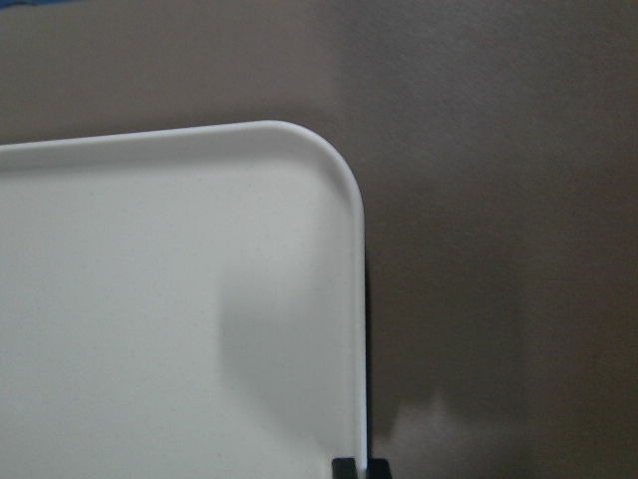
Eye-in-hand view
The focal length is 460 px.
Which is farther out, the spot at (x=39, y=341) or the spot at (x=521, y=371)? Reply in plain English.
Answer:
That would be the spot at (x=39, y=341).
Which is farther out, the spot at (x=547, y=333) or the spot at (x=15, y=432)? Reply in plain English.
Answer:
That would be the spot at (x=15, y=432).
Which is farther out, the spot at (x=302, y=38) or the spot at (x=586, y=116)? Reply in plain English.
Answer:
That would be the spot at (x=302, y=38).
